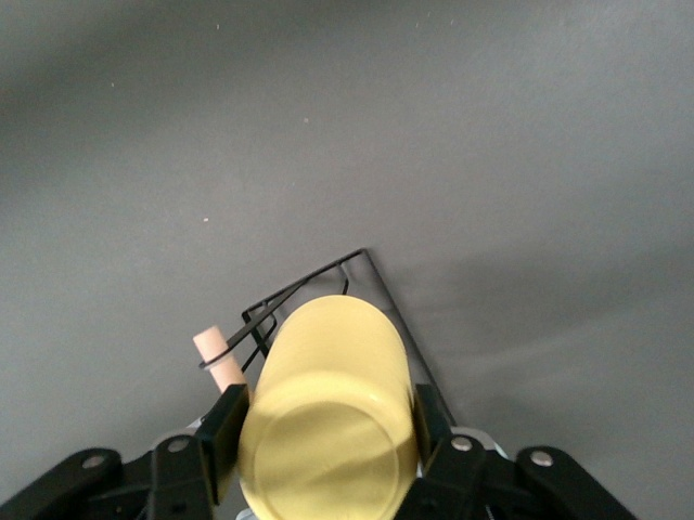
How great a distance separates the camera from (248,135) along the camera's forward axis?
14.57 inches

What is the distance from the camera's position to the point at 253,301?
1.298ft

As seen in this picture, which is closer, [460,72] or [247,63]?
[460,72]

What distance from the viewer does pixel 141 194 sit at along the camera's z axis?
0.394 meters

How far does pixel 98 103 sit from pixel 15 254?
0.181m

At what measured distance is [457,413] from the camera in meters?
0.385

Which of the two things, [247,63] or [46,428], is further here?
[46,428]

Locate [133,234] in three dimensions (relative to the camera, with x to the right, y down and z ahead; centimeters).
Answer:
(-20.8, -2.6, 40.2)

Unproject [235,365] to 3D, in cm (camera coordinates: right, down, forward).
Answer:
(-6.1, 5.6, 22.5)

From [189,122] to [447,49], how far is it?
0.231 metres

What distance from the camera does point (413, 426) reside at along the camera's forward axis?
13.4cm

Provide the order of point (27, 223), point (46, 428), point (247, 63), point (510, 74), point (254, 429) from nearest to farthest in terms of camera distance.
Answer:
point (254, 429) < point (510, 74) < point (247, 63) < point (27, 223) < point (46, 428)

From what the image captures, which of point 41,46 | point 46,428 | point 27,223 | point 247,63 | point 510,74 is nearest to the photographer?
point 510,74

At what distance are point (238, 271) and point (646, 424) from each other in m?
0.388

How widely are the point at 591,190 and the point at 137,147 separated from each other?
399mm

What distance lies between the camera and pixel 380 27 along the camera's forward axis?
340 mm

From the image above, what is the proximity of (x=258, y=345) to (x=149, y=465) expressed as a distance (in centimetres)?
29.3

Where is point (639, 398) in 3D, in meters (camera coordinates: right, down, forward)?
(0.250, 0.118, 0.359)

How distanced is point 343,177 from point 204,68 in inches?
6.11

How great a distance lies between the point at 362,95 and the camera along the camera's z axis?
350 mm

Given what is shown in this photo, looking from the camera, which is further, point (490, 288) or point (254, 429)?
point (490, 288)

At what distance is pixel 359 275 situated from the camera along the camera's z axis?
377 millimetres

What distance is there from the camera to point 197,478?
96 millimetres
